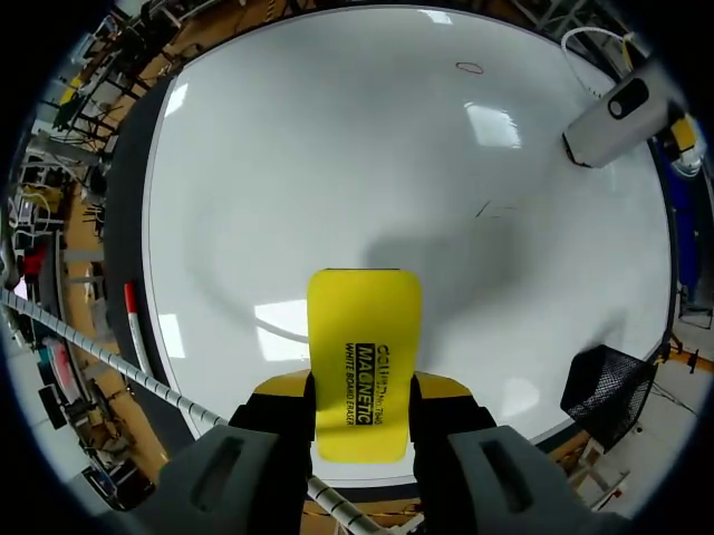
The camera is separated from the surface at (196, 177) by 174 mm.
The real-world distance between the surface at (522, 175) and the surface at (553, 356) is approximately 175 mm.
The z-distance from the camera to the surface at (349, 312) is 92 mm.
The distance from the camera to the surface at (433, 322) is 169 mm.
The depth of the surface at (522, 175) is 159 mm.
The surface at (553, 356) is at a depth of 164 mm.
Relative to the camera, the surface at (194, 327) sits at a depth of 180 mm.
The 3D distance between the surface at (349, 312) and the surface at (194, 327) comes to 183 mm.
